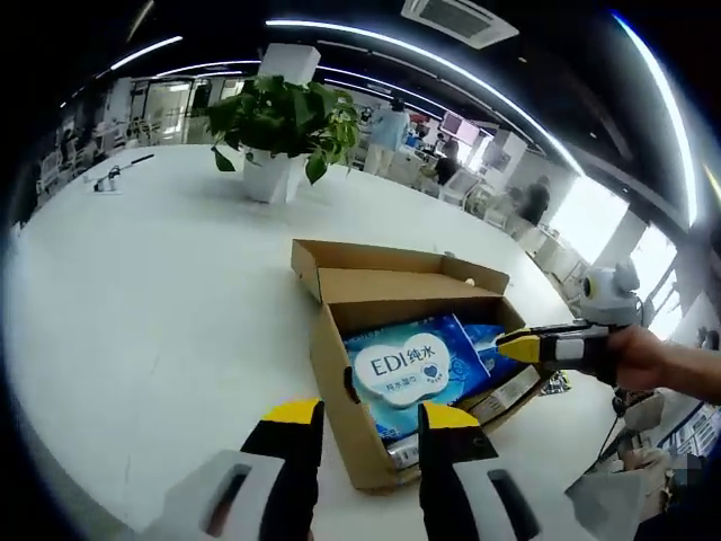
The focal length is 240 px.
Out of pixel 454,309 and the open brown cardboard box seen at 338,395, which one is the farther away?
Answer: pixel 454,309
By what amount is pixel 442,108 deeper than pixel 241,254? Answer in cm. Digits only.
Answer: 419.5
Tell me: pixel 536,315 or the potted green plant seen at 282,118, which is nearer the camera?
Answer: potted green plant seen at 282,118
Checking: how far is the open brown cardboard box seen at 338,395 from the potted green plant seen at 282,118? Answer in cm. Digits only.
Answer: 43.2
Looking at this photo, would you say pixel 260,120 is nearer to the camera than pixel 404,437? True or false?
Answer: false
